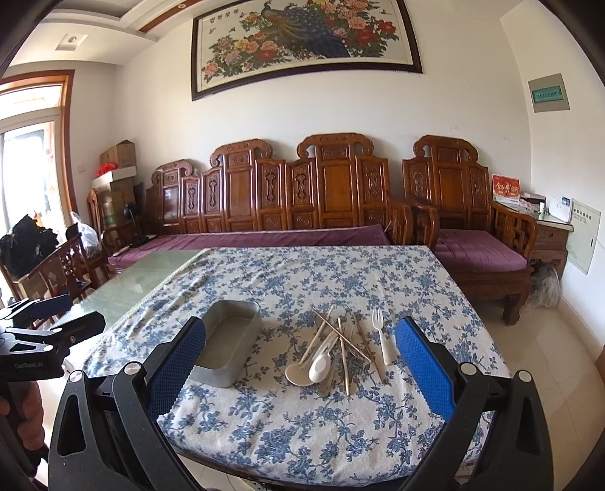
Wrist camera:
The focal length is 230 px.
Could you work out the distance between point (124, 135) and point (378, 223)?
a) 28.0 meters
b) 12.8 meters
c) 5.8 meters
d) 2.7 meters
d)

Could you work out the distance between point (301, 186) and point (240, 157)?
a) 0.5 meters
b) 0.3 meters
a)

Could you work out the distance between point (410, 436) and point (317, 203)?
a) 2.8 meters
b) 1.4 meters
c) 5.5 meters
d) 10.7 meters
b)

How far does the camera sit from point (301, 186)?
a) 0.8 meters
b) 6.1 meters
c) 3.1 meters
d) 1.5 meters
d)

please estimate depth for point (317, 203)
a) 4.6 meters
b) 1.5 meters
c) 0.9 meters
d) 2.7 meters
b)

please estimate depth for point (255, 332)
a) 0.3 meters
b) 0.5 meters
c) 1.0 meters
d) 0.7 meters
b)

